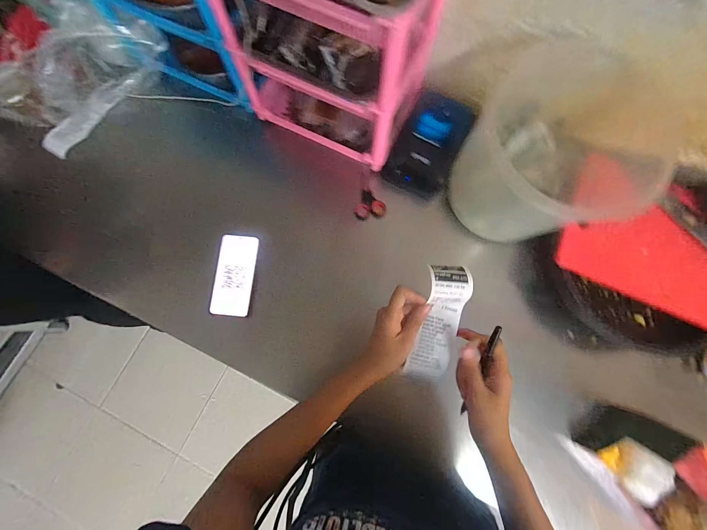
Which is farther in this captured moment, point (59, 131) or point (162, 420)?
point (162, 420)

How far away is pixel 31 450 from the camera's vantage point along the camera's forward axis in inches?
46.90

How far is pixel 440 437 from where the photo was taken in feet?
1.693

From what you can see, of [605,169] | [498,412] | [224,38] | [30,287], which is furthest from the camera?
[30,287]

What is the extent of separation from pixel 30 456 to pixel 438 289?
5.861ft

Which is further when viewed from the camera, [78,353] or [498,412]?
[78,353]

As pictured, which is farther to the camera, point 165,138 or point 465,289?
point 165,138

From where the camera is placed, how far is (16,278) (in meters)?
1.005

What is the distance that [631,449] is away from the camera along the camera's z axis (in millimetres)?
489

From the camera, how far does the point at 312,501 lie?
472mm

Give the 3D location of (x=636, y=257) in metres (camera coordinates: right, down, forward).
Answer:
(0.525, -0.014, 0.555)

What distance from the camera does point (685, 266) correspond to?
0.545 meters

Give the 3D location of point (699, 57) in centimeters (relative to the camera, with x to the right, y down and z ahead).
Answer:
(45.5, -27.4, 39.3)

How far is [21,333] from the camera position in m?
1.087

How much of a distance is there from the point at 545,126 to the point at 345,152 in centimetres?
36.8

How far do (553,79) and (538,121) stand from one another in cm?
7.3

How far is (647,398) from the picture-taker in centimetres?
62.9

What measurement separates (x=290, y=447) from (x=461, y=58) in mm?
654

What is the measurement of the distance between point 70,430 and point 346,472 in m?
1.506

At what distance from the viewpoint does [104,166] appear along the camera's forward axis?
2.189ft

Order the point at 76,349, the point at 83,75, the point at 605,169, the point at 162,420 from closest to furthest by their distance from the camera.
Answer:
the point at 605,169 < the point at 83,75 < the point at 76,349 < the point at 162,420

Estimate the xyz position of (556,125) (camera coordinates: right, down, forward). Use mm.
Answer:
(363, -250, 535)

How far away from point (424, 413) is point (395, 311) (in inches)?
10.29
